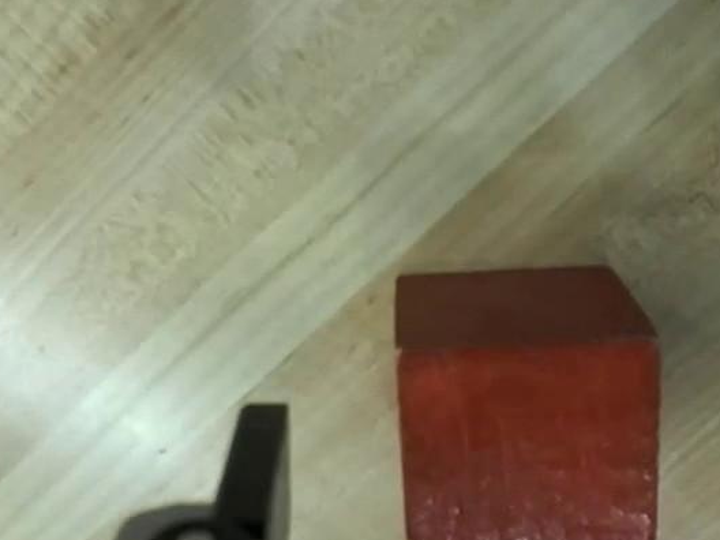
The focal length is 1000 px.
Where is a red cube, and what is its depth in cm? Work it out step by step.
Pixel: (529, 461)
Opposite edges: (399, 427), (659, 417)
Span in pixels = √((659 − 399)² + (427 − 417)²) = 260 px
Actual span ≈ 4.9 cm
Distance = focal length × actual span ÷ span in pixels = 1000 × 4.9 ÷ 260 = 18.8 cm
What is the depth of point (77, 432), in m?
0.253
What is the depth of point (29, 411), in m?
0.251
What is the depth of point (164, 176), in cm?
23.0
